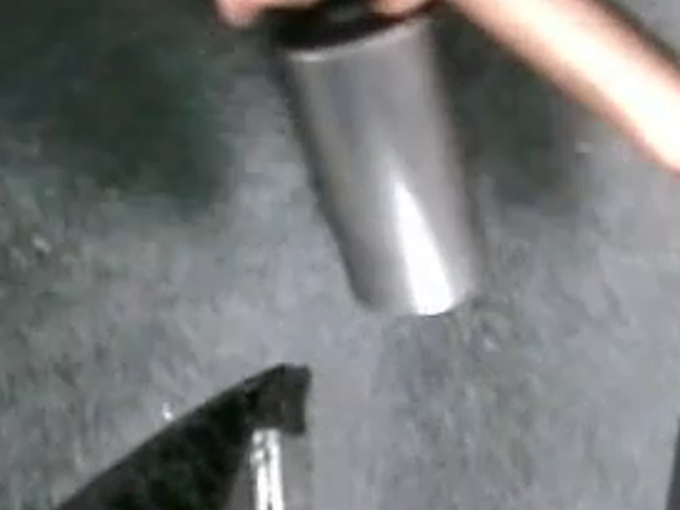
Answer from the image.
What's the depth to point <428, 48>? About 5.0 in from the camera.
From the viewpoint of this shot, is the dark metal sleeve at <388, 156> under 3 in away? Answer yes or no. No.
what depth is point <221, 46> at Maybe 5.6 in.
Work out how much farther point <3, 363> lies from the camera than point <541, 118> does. by 0.9 in
